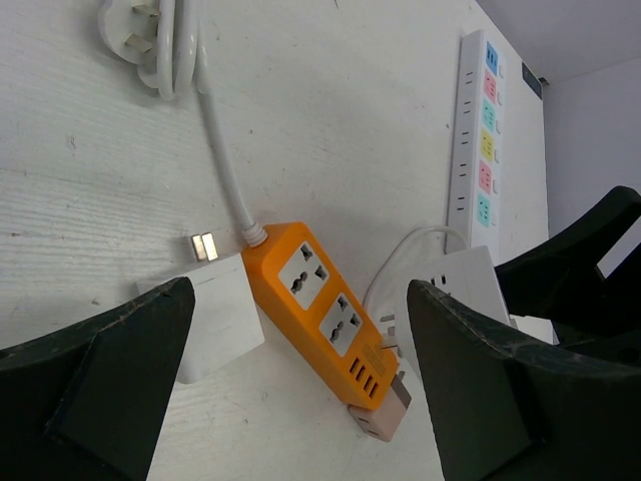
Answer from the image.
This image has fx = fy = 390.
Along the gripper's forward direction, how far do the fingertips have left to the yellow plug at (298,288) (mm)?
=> 58
